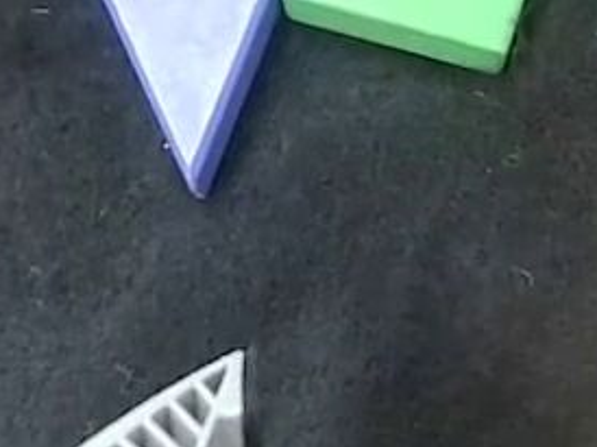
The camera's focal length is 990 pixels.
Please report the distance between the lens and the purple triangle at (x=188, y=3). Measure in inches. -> 6.4
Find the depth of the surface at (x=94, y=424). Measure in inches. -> 6.2
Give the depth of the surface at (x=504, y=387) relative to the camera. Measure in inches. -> 6.0
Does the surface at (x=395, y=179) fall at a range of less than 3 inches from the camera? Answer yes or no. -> no
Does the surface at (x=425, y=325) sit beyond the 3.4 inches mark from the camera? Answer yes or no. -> yes
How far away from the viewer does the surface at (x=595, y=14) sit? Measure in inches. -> 6.4
